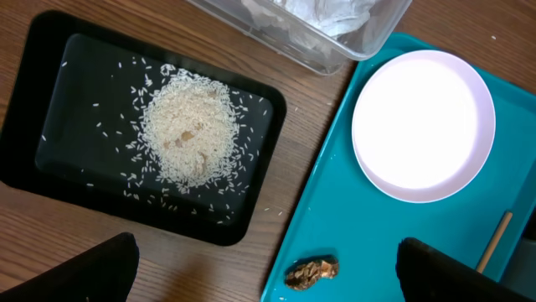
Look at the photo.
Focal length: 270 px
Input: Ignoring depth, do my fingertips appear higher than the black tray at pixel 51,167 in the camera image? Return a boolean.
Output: False.
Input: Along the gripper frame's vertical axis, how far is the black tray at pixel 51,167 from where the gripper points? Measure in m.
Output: 0.08 meters down.
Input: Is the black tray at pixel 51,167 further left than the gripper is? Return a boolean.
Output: True
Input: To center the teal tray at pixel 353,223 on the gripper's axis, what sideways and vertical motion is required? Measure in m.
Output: 0.11 meters to the right and 0.17 meters down.
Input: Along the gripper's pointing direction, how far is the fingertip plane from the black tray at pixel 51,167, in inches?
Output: 8 inches.
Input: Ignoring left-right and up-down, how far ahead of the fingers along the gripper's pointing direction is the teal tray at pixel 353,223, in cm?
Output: 21 centimeters.
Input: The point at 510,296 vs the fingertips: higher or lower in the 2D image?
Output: Lower.
